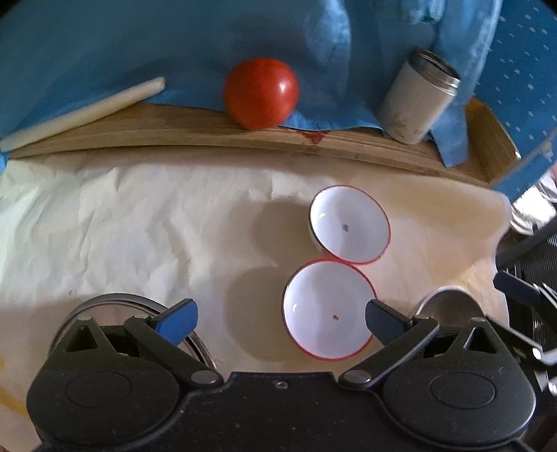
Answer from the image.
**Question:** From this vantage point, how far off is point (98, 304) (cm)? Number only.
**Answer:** 17.9

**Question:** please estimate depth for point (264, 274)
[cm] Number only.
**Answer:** 24.9

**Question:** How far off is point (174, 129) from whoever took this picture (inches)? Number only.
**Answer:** 8.9

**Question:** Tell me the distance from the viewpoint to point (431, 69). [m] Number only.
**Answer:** 0.184

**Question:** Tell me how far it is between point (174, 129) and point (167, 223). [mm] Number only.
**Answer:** 96

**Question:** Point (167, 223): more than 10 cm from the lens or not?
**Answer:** Yes

